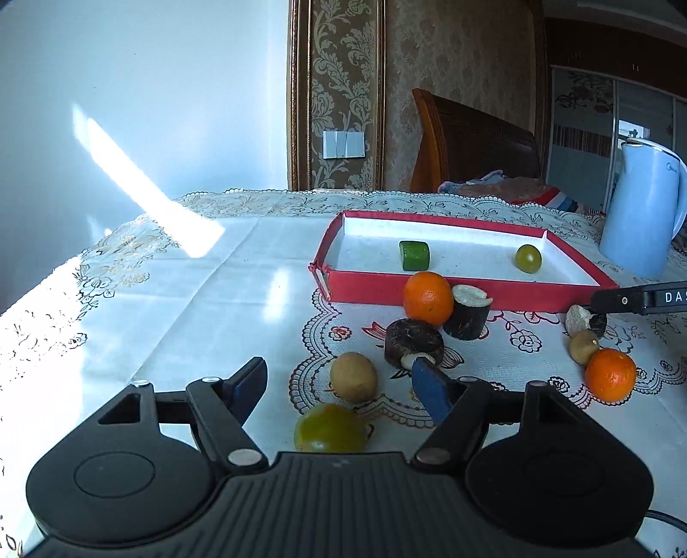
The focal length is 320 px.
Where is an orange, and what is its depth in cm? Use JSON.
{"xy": [428, 297], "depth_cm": 22.3}
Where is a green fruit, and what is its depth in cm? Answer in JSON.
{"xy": [330, 429], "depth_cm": 13.3}
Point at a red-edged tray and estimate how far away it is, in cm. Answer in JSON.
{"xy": [368, 237], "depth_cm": 42.9}
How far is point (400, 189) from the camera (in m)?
1.308
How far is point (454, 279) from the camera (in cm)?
25.2
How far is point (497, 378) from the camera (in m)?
0.198
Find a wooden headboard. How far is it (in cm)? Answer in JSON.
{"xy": [466, 144], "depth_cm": 133.9}
